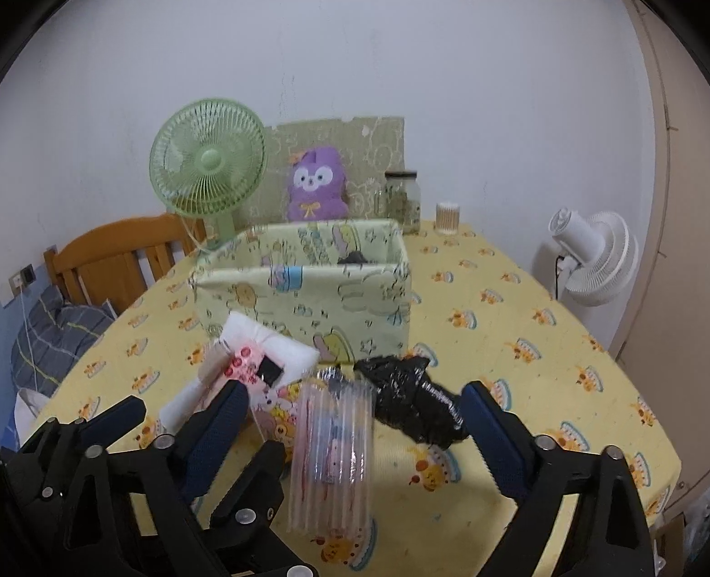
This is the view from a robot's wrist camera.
The camera is separated from the ribbed plastic packet at x=332, y=454 by 137 millimetres.
The camera is separated from the crumpled bag at x=413, y=406 by 174 millimetres.
The camera is separated from the jar at x=404, y=199 by 579 millimetres.
The camera is separated from the table at x=538, y=358 by 235 millimetres.
The camera is separated from the fabric bin at x=307, y=295 by 217 millimetres.
The camera is separated from the plush toy at x=316, y=186 by 581 millimetres.
Going straight from the table at x=538, y=358 to the crumpled bag at x=413, y=406 covers 160 millimetres.
The distance of the desk fan at x=209, y=170 from the fabric bin at x=307, y=295 is about 327 millimetres.
